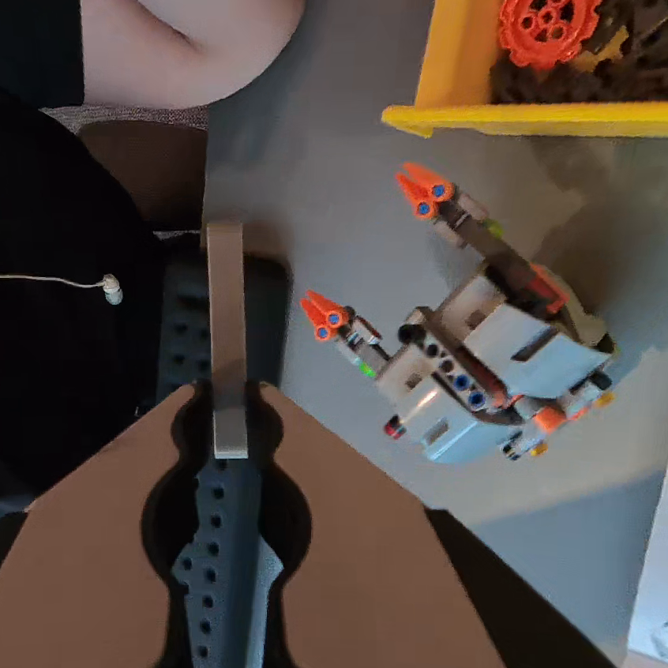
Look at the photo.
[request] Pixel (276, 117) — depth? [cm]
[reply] about 42.0 centimetres
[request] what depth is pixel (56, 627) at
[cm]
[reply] about 6.7 centimetres
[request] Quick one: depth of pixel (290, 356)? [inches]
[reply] about 16.4 inches
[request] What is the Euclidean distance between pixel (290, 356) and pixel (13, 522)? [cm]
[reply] about 33.4 centimetres
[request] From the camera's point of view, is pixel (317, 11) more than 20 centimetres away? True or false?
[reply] true
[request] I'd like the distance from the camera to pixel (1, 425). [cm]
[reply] about 39.1 centimetres
